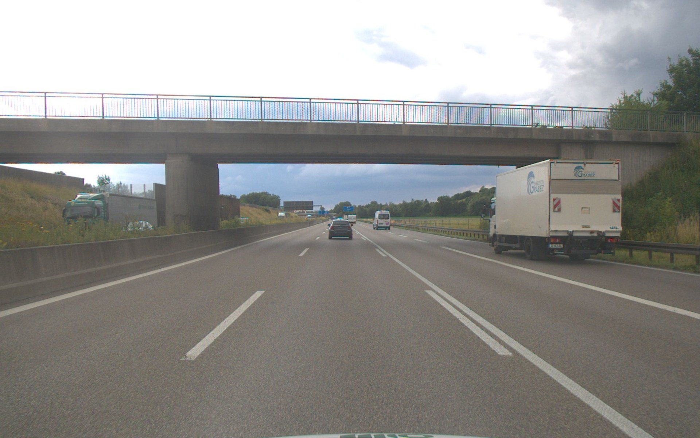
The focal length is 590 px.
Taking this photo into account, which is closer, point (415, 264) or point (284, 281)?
point (284, 281)

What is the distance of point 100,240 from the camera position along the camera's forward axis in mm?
15830

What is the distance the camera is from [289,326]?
8.36 m

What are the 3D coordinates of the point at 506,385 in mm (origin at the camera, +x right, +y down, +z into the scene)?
(1416, 1515, 5512)

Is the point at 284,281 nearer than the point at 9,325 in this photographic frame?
No

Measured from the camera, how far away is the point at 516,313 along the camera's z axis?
951 centimetres

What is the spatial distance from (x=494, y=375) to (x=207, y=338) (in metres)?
3.68

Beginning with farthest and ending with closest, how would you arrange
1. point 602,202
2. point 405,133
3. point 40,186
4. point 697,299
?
point 40,186 → point 405,133 → point 602,202 → point 697,299

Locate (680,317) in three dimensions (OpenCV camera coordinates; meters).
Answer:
(5.06, 1.51, 9.19)

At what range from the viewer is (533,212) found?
2174 centimetres

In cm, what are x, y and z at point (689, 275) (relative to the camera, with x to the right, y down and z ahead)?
(906, 154, 1596)

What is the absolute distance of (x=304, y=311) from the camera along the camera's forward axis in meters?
9.72

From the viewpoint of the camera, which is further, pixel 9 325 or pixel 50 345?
pixel 9 325

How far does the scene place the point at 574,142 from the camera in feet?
112

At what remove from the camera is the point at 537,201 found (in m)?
21.3

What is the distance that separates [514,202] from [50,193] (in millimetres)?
65095

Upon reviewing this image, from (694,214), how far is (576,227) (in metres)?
12.9

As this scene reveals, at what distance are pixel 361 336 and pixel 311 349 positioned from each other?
3.00ft

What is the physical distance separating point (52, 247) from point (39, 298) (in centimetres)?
160

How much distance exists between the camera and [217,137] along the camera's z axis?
29912 millimetres

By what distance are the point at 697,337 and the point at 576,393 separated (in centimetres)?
336

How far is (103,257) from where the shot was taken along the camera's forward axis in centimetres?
1491

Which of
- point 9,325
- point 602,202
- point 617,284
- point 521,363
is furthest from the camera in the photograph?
point 602,202
